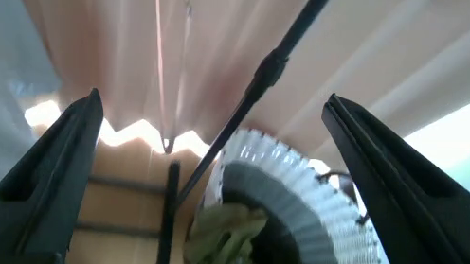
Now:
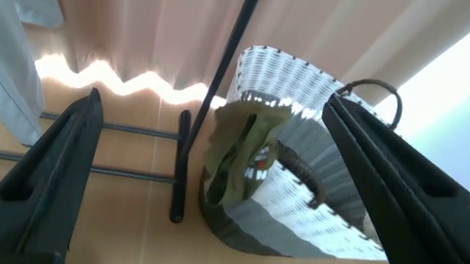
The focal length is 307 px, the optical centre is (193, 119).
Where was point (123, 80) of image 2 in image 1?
[115, 130]
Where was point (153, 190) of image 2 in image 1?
[140, 247]
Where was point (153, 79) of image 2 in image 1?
[144, 127]
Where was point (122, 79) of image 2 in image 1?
[115, 129]
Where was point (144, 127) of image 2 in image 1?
[134, 179]
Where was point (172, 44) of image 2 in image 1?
[164, 103]
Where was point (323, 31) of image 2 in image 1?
[310, 99]
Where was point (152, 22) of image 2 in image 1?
[144, 85]
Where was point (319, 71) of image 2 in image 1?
[301, 155]
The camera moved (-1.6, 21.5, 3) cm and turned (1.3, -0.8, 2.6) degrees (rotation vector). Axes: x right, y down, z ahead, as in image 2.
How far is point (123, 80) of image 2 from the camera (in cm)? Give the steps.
In image 1: (115, 130)
Lens distortion: small
With the camera's turn undone = (115, 130) rotated by (-1.3, 0.8, -2.6) degrees = (120, 140)
Shift in y = 140 - 80 = 60 px
Pixels from centre = 140 - 119 = 21 px
Depth = (focal length · move down - pixels from centre · move ahead) / shift = (307 · 21.5 - 21 · 3) / 60 = (6600.5 - 63) / 60 = 6537.5 / 60 = 109.0 cm
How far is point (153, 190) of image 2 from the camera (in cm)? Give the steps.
In image 1: (140, 247)
Lens distortion: small
With the camera's turn undone = (140, 247) rotated by (-1.3, 0.8, -2.6) degrees = (150, 257)
Shift in y = 257 - 190 = 67 px
Pixels from centre = 257 - 119 = 138 px
Depth = (focal length · move down - pixels from centre · move ahead) / shift = (307 · 21.5 - 138 · 3) / 67 = (6600.5 - 414) / 67 = 6186.5 / 67 = 92.3 cm
